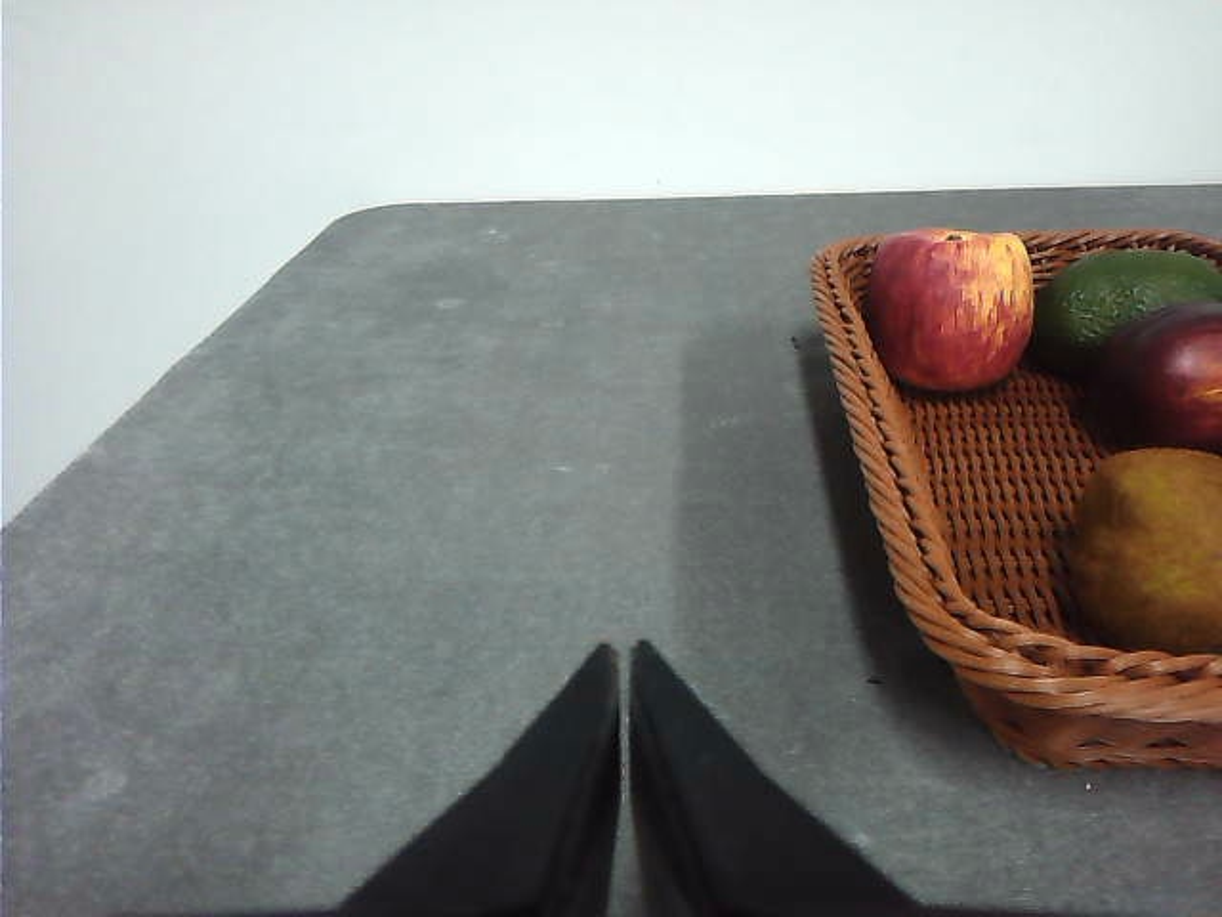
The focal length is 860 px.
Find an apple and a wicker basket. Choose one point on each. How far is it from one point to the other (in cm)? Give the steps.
Apple: pixel (951, 291), depth ≈ 35.9 cm
Wicker basket: pixel (978, 476), depth ≈ 34.2 cm
Difference across the image ≈ 7.6 cm
Depth difference = 35.9 - 34.2 = 1.7 cm
Distance = sqrt(difference across the image^2 + depth difference^2) = sqrt(7.6^2 + 1.7^2) = 7.8 cm
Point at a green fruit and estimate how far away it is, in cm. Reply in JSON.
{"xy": [1104, 291], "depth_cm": 37.2}
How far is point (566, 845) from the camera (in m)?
0.079
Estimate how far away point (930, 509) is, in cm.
24.7
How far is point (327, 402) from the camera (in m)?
0.435
